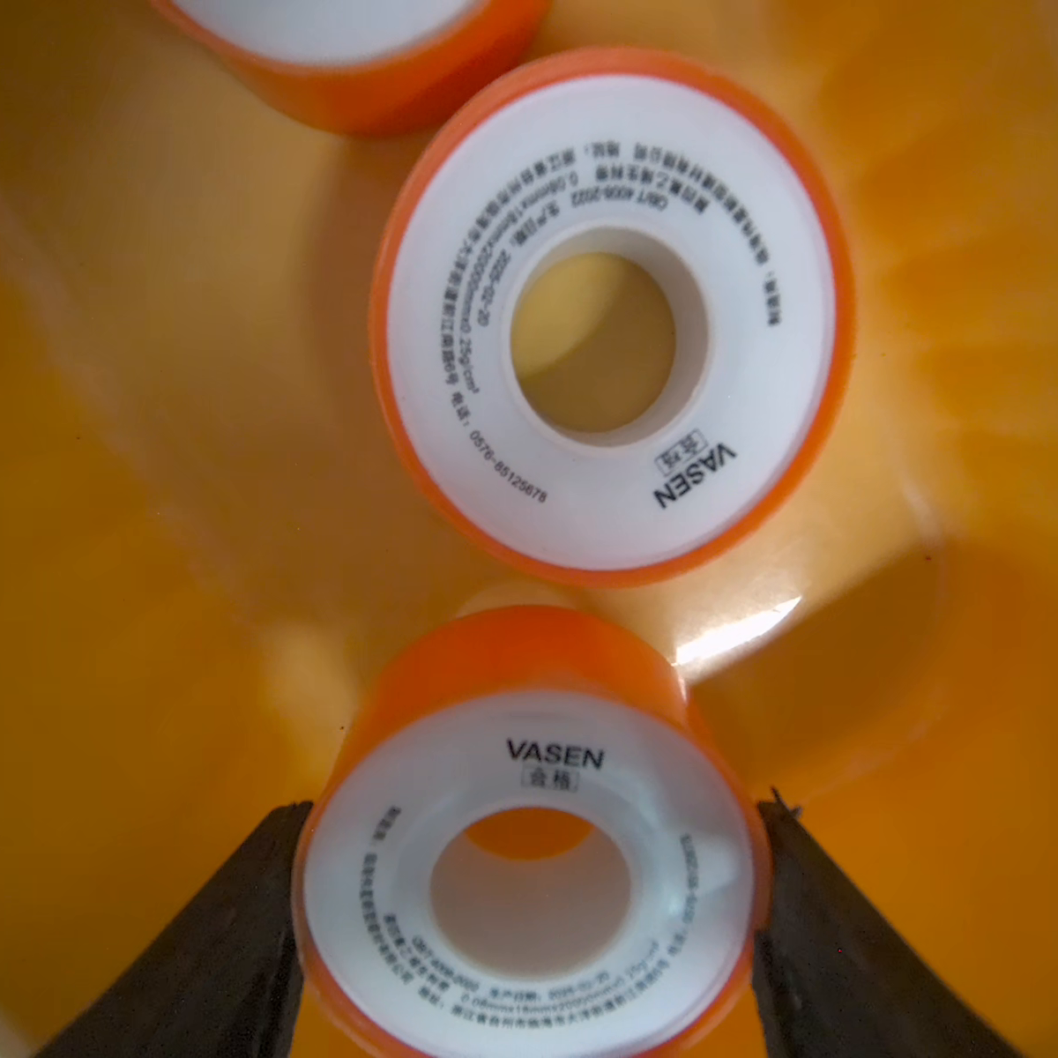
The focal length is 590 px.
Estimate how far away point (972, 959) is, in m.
0.09
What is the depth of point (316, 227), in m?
0.10
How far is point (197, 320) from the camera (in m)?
0.11
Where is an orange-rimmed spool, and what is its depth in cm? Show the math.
Location: (515, 677)
Edges: (305, 834), (760, 827)
Apparent span = sqrt((760 - 305)**2 + (834 - 827)**2) = 455 px
Physical span ~ 5.7 cm
Distance = focal length * physical span / apparent span = 590 * 5.7 / 455 = 7.4 cm
